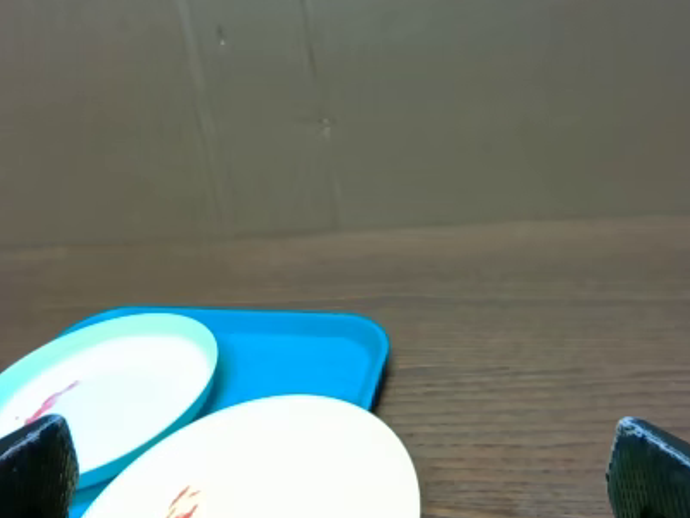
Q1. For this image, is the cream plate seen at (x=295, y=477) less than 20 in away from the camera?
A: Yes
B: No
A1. A

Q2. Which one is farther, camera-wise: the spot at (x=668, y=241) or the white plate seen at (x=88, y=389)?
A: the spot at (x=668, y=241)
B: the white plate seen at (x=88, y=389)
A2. A

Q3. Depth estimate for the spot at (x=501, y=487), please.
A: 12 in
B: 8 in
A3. A

